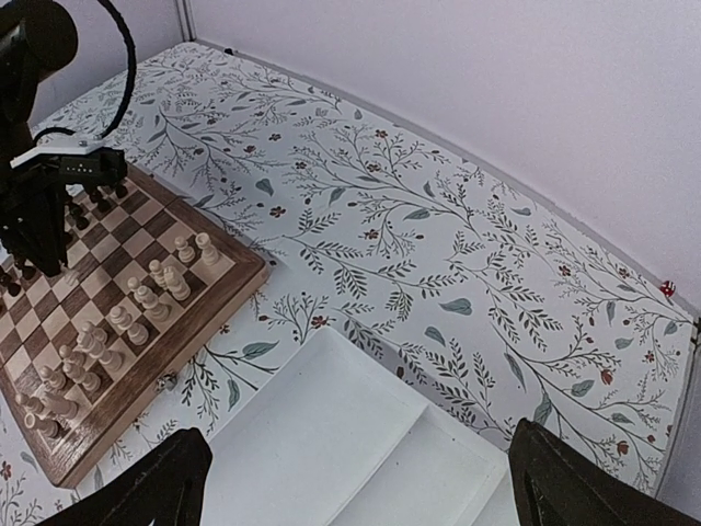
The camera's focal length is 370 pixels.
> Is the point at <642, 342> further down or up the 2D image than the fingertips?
The point at <642, 342> is further up in the 2D image.
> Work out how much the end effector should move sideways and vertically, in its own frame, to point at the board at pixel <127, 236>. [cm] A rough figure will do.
Go 24 centimeters left and 4 centimeters down.
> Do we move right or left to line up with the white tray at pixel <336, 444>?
Easy: left.
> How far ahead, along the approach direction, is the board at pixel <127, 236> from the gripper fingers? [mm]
266 millimeters more.
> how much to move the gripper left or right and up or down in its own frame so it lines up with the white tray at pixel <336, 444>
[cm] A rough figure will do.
You'd move 1 centimeter left and 16 centimeters down.
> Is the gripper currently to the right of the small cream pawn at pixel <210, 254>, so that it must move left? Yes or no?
Yes
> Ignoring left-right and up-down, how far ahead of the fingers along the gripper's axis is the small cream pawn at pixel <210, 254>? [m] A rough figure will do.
0.24 meters ahead.
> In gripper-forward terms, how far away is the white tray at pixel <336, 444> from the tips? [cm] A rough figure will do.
Estimated 12 centimeters.
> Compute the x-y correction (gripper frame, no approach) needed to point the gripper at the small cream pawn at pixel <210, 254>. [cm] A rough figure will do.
Go 13 centimeters left and 5 centimeters down.
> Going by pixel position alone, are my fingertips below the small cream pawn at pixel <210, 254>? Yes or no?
Yes.
